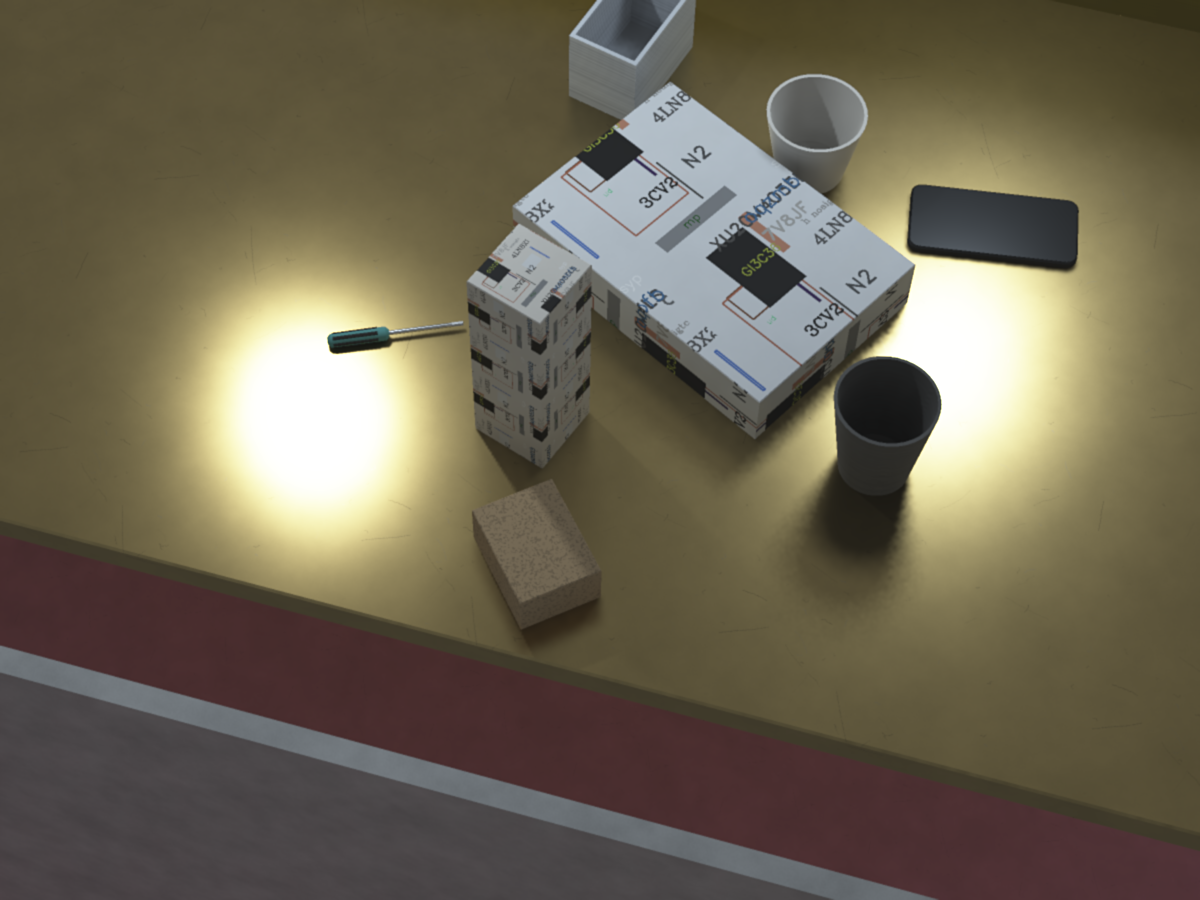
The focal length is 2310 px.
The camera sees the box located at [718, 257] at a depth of 2.0 m.
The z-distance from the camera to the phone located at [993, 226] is 2.1 m.
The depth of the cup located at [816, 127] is 2.1 m.
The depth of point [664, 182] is 2.0 m.
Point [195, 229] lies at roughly 2.1 m from the camera.
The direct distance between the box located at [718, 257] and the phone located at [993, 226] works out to 0.3 m.
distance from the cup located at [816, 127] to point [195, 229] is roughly 0.6 m
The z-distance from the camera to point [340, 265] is 2.0 m.
